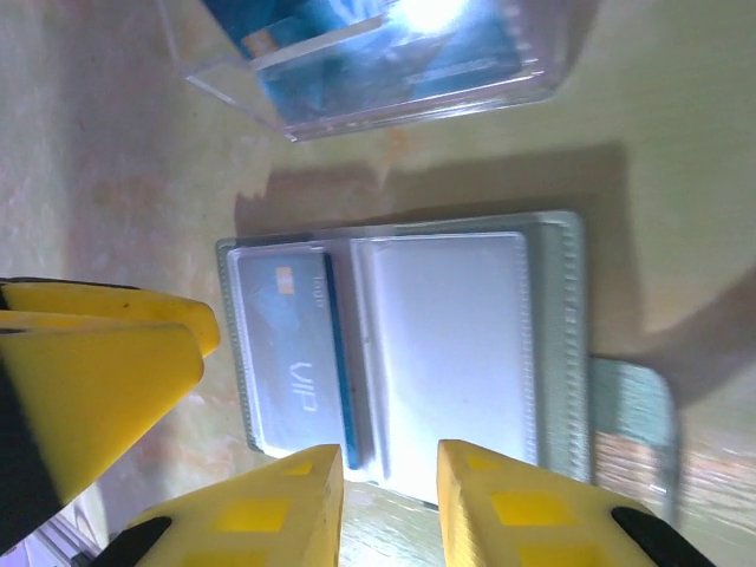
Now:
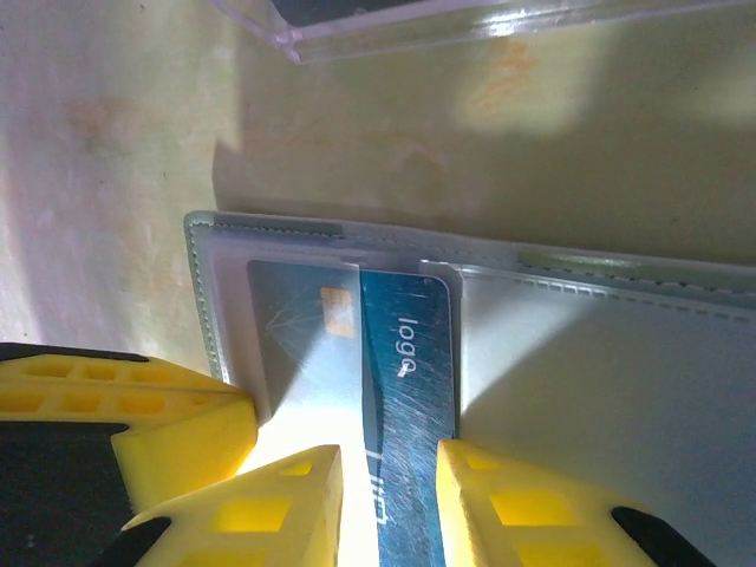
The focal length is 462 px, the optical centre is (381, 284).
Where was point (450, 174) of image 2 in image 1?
[375, 196]
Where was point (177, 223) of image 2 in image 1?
[211, 248]
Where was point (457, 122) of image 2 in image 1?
[376, 168]
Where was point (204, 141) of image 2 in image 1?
[234, 191]
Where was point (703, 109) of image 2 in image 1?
[474, 154]
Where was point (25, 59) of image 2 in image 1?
[100, 148]
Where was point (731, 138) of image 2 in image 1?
[486, 166]
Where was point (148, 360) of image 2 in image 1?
moved
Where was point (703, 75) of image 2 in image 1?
[472, 140]
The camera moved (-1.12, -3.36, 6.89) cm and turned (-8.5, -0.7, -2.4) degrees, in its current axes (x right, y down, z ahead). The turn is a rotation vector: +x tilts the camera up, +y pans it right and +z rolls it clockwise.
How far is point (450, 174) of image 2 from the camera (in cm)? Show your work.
Match in image 1: (375, 196)
Lens distortion: small
Corrected for the turn = (375, 196) rotated by (8.5, 0.7, 2.4) degrees = (386, 122)
Disparity in x = 386 - 450 = -64 px
Pixels from centre = 386 - 381 = 5 px
Depth = (focal length · move right - pixels from centre · move ahead) / disparity = (462 · (-1.12) - 5 · 6.89) / (-64) = (-517.44 - 34.45) / (-64) = -551.89 / (-64) = 8.6 cm
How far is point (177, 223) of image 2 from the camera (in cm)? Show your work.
Match in image 1: (211, 248)
Lens distortion: small
Corrected for the turn = (211, 248) rotated by (8.5, 0.7, 2.4) degrees = (217, 171)
Disparity in y = 171 - 223 = -52 px
Pixels from centre = 171 - 284 = -113 px
Depth = (focal length · move down - pixels from centre · move ahead) / disparity = (462 · (-3.36) - (-113) · 6.89) / (-52) = (-1552.32 - (-778.57)) / (-52) = -773.75 / (-52) = 14.9 cm
